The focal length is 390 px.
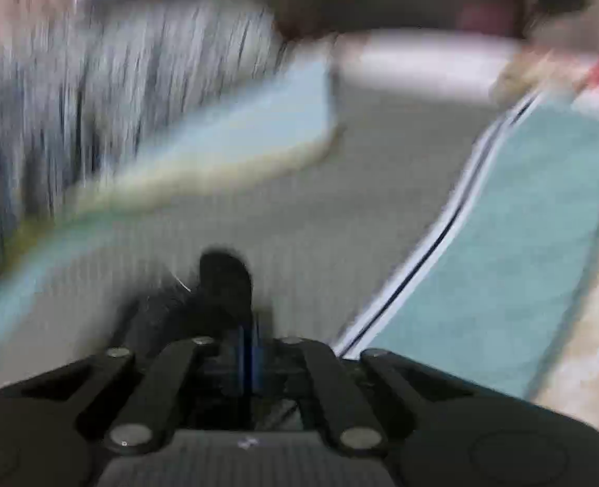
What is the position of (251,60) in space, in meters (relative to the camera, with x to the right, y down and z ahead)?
(-0.047, -0.195, 0.382)

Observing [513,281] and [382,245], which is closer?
[513,281]

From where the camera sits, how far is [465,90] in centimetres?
29.1

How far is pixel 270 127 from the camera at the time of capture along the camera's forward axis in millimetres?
325

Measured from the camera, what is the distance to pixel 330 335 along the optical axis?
7.41 inches

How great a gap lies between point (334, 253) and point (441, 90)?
0.187 meters

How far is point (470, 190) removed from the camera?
0.221 meters

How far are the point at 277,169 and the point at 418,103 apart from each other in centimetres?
13.1

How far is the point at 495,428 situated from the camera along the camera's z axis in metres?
0.058

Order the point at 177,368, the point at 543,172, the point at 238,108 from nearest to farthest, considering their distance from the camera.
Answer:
1. the point at 177,368
2. the point at 543,172
3. the point at 238,108

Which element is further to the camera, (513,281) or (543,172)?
(543,172)

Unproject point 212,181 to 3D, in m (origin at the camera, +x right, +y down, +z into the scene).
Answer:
(-0.069, -0.050, 0.304)

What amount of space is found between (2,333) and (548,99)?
0.514 metres

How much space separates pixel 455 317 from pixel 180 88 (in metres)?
0.335

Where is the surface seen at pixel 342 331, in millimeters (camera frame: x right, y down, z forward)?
(21, 43, 187)

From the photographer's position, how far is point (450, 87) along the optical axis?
300mm

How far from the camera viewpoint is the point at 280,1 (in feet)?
1.489

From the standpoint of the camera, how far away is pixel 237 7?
0.416 meters

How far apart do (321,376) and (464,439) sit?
3.3 centimetres

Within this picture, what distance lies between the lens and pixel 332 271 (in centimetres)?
21.4

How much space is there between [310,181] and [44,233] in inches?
10.49

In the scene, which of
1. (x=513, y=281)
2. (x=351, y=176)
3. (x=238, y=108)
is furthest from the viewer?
(x=238, y=108)

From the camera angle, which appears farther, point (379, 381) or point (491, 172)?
point (491, 172)
